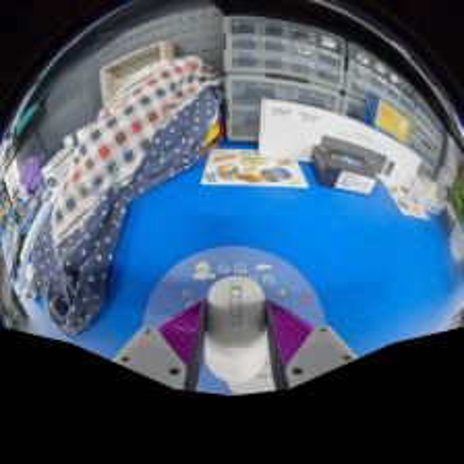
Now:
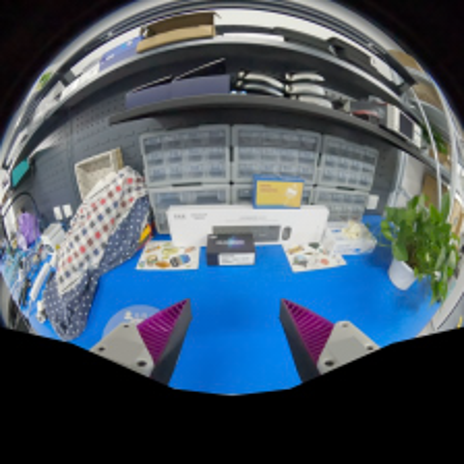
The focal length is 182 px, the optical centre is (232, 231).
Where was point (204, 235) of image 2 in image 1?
[308, 145]
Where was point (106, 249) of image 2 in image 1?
[149, 152]
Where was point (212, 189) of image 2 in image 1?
[320, 92]
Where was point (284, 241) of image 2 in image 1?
[385, 176]
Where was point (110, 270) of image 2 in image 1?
[152, 188]
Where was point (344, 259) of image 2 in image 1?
[427, 215]
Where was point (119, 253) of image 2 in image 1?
[170, 160]
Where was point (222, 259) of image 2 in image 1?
[341, 180]
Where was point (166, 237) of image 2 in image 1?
[242, 145]
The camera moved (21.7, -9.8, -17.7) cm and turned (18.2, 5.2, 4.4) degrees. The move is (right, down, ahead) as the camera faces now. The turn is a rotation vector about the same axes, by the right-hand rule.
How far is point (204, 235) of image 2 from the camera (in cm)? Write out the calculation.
Same point in image 1: (308, 145)
Lens distortion: too large to triangulate
Depth ≈ 58.5 cm
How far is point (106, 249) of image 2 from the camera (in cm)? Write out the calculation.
Same point in image 1: (149, 152)
Lens distortion: too large to triangulate
Depth ≈ 47.9 cm
